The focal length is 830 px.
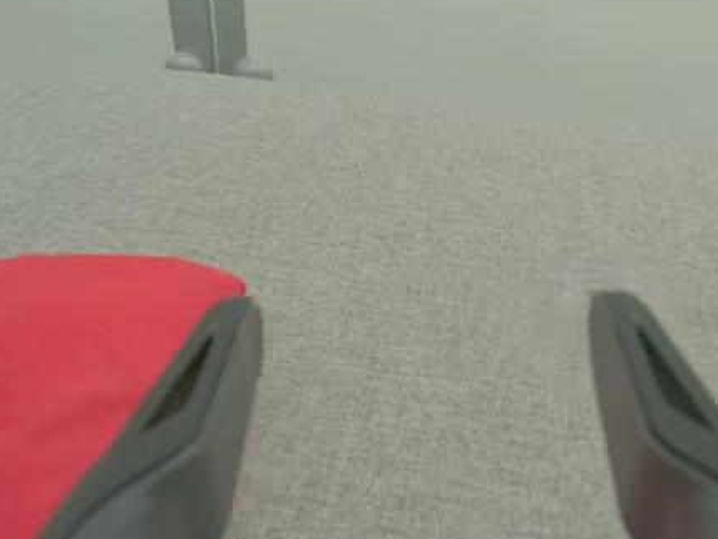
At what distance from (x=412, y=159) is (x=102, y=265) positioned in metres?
0.17

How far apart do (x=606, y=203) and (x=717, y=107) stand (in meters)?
0.47

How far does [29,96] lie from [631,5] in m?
0.52

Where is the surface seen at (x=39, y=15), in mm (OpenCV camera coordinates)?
(-314, -250, 819)

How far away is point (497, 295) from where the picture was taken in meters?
0.30

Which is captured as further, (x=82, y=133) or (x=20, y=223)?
(x=82, y=133)

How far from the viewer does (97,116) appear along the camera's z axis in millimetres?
410

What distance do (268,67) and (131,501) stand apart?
77.0cm

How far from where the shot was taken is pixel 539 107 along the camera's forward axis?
30.74 inches

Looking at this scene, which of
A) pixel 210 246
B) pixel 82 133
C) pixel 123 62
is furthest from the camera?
pixel 123 62

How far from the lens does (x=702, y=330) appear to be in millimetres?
284

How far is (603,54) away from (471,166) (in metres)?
0.43

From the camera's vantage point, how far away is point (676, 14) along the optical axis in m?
0.71

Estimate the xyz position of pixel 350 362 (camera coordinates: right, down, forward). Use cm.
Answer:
(-0.2, 3.0, 26.7)

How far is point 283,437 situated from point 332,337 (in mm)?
45

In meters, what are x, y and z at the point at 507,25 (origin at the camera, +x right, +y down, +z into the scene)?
(0.137, -0.222, 0.743)

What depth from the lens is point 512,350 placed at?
274mm

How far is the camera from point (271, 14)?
0.78m

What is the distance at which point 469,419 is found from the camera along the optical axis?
250 millimetres

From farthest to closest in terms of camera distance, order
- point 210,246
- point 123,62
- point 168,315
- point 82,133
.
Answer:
point 123,62
point 82,133
point 210,246
point 168,315

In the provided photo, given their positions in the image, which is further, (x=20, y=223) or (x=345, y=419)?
(x=20, y=223)

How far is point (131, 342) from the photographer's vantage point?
0.23m
